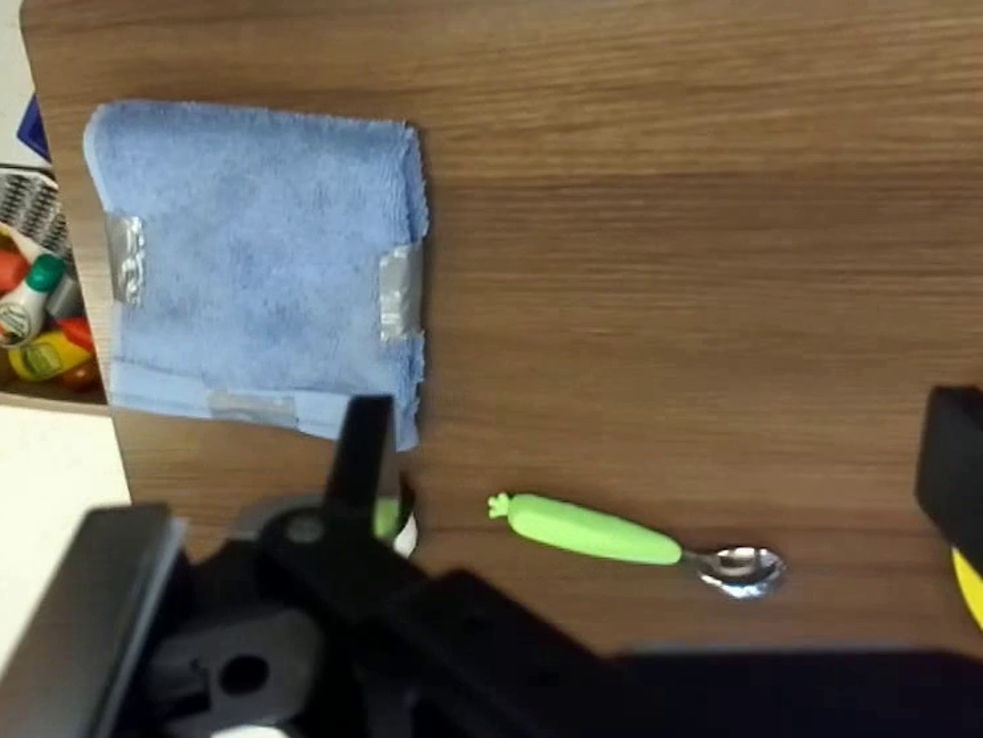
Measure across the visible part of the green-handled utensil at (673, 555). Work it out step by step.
Physical size: about 15.0 cm
Endpoints: (488, 513), (782, 580)
Size in pixels = sqrt((782 - 488)^2 + (580 - 513)^2) = 302 px
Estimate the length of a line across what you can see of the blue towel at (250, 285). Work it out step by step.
Physical size: about 16.1 cm
Endpoints: (239, 418), (266, 110)
Size in pixels = sqrt((266 - 239)^2 + (418 - 110)^2) = 309 px
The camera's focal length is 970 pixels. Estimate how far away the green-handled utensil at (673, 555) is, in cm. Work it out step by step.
Depth = focal length * physical size / size in pixels = 970 * 15.0 / 302 = 48.2 cm
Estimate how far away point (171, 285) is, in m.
0.48
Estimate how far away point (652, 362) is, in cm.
46.3
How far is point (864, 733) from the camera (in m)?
0.09
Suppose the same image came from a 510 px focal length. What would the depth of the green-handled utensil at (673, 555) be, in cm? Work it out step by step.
Depth = focal length * physical size / size in pixels = 510 * 15.0 / 302 = 25.3 cm
